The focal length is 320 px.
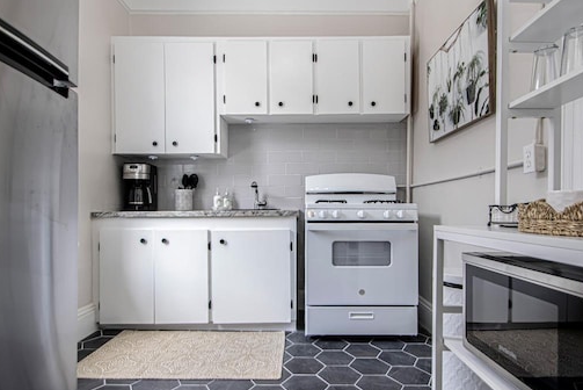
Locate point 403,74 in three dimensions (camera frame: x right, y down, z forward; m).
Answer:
(0.89, -0.94, 2.59)

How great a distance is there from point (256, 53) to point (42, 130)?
215cm

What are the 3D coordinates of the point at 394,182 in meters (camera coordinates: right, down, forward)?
(0.87, -0.10, 2.73)

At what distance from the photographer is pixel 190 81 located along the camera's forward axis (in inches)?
102

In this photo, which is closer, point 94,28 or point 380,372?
point 380,372

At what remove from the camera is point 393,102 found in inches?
102

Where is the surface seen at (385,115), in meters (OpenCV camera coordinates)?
(0.76, -0.64, 2.63)

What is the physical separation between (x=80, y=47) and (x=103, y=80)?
1.04ft

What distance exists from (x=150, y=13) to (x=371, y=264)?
2864 mm

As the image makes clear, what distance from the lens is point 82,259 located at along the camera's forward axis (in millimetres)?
2210

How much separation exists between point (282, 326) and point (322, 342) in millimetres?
340

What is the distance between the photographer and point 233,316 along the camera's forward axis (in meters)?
2.26

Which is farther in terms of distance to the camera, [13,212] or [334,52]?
[334,52]

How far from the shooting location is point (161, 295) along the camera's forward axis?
2.26 meters

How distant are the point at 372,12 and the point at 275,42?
38.6 inches

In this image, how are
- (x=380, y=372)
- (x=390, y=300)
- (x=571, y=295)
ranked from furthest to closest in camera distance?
1. (x=390, y=300)
2. (x=380, y=372)
3. (x=571, y=295)

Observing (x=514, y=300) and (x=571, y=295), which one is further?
(x=514, y=300)

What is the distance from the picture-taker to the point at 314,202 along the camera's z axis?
266cm

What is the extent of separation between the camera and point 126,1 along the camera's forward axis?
9.39ft

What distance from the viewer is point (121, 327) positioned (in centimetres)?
232

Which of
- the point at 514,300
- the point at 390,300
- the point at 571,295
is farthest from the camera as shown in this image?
the point at 390,300

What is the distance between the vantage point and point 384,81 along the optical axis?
2.59m

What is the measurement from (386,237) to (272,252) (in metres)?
0.80
